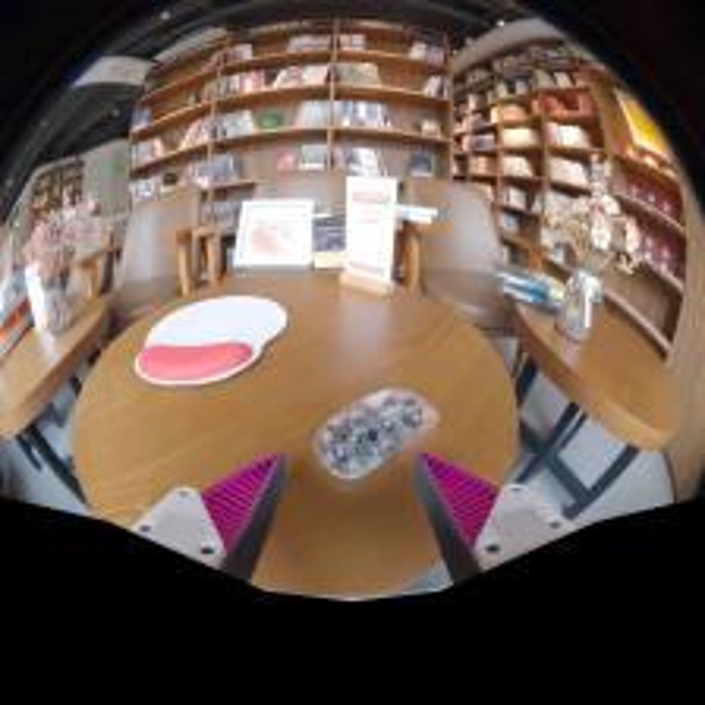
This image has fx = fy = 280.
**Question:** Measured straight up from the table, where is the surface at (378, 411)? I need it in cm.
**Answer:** 1.8 cm

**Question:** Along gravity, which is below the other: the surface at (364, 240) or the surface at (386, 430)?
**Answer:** the surface at (386, 430)

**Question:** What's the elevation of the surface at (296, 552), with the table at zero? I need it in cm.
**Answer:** 0.0 cm

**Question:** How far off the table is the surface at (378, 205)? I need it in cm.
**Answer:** 16.5 cm

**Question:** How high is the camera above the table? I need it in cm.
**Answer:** 19.2 cm

